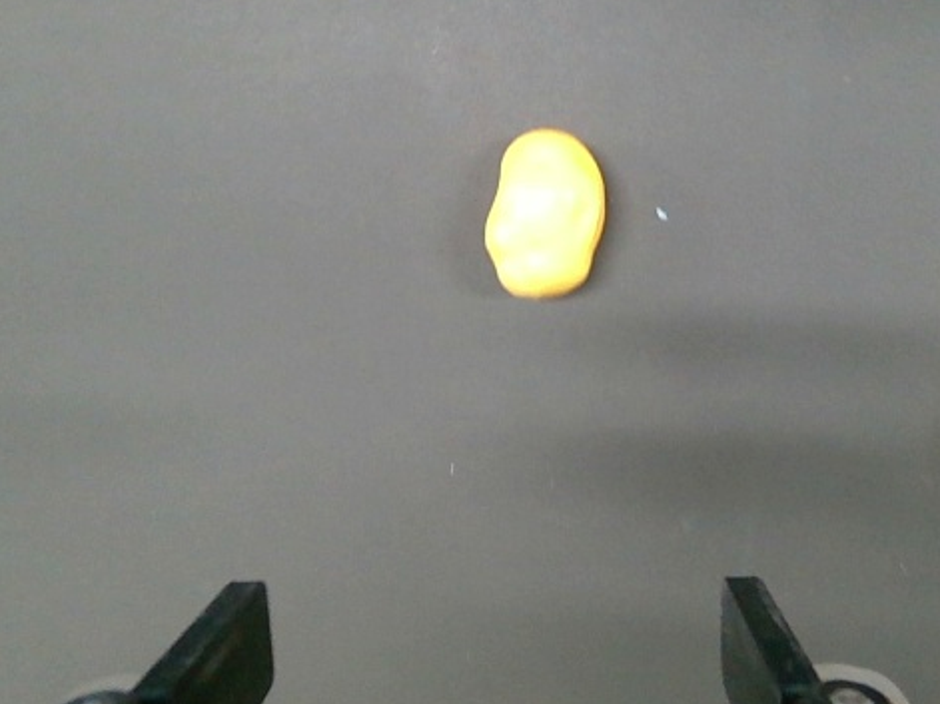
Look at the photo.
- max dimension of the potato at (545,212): 4 inches
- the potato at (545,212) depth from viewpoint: 17 inches
